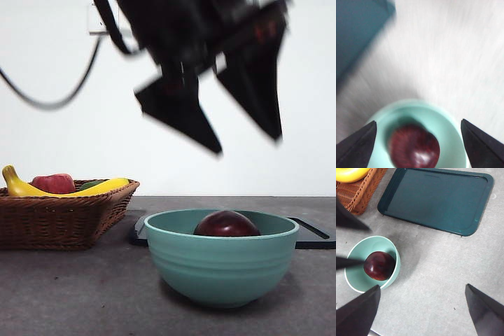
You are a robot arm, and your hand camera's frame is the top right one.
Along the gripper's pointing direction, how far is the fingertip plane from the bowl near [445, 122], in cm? Ignoring sideways offset, the bowl near [445, 122] is ahead of the fingertips along the gripper's pointing direction by 6.9 centimetres.
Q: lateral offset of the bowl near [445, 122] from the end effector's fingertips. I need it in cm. The left/right gap between the gripper fingers and the bowl near [445, 122] measures 3.2 centimetres to the right.
